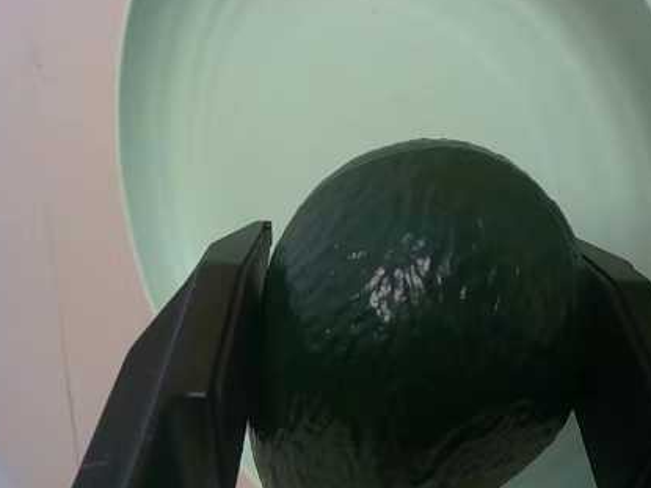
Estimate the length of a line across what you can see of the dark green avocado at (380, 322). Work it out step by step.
True size ≈ 4.9 cm
Edge pixels: (265, 318), (580, 330)
Size in pixels = sqrt((580 - 265)^2 + (330 - 318)^2) = 315 px
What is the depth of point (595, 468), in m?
0.099
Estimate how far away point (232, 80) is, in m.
0.193
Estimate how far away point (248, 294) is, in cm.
9.9
